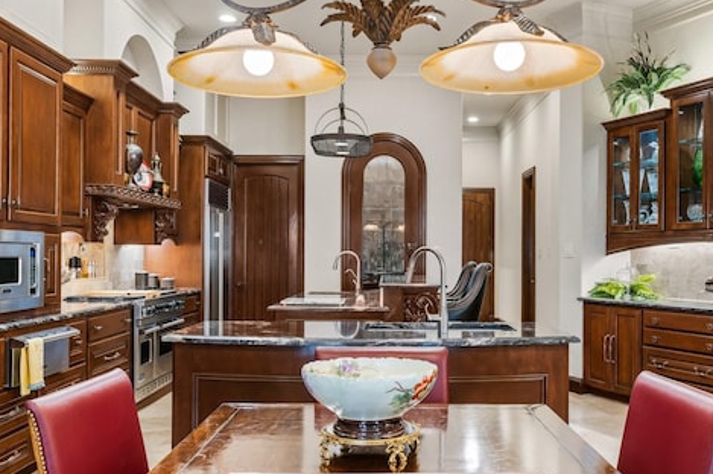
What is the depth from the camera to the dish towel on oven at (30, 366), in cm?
345.3
